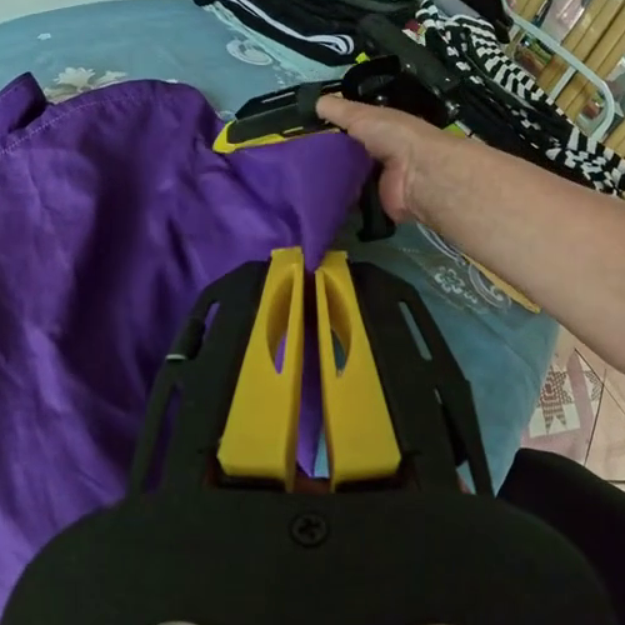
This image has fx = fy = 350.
1. I want to know how far pixel <409, 505> is from the camera. A rough figure will do.
Somewhere near 55 millimetres.
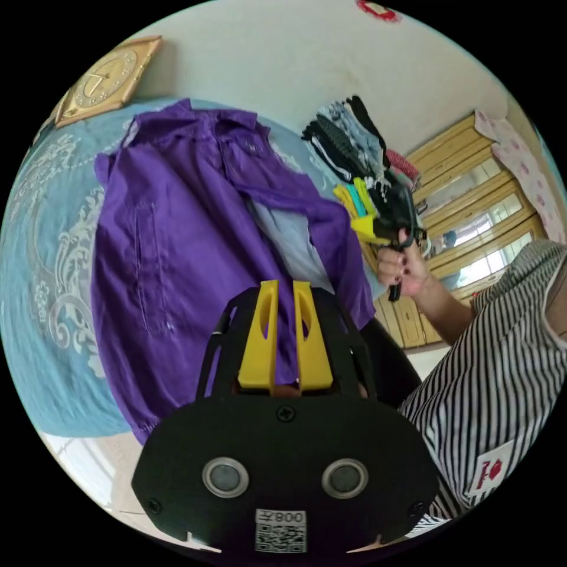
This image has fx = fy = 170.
2. I want to know how far pixel <372, 184> is from the camera. A rough figure will do.
Somewhere near 537 millimetres.
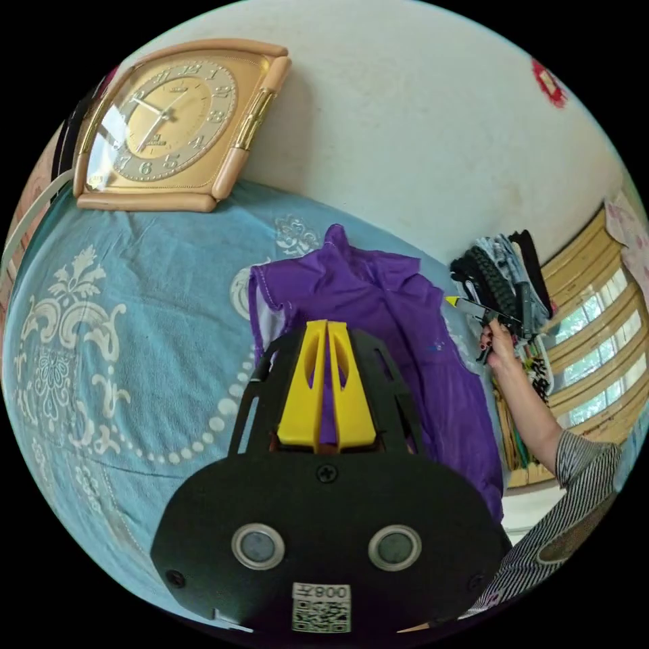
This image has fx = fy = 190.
3. I want to know how far pixel <270, 205> is from the camera. A rough figure will do.
Somewhere near 361 millimetres.
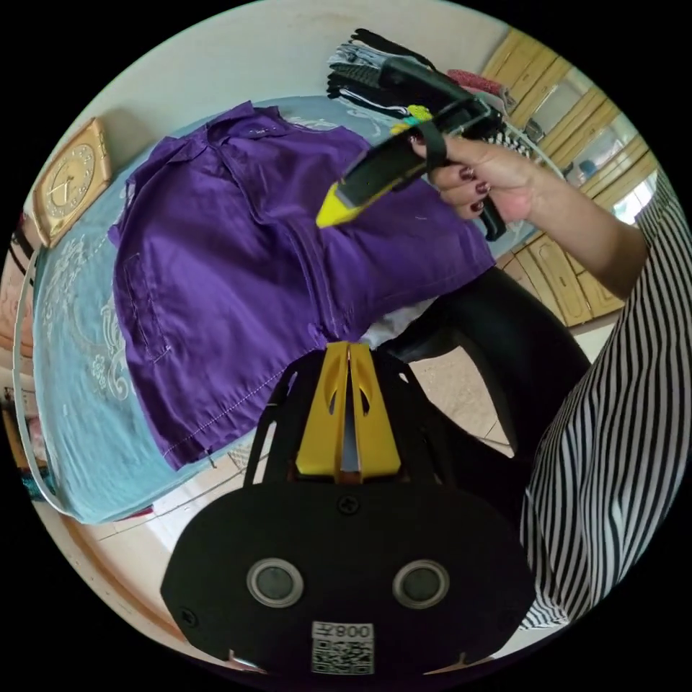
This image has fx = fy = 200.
4. I want to know how far pixel <207, 307> is from the camera. A rough figure will do.
Somewhere near 213 millimetres.
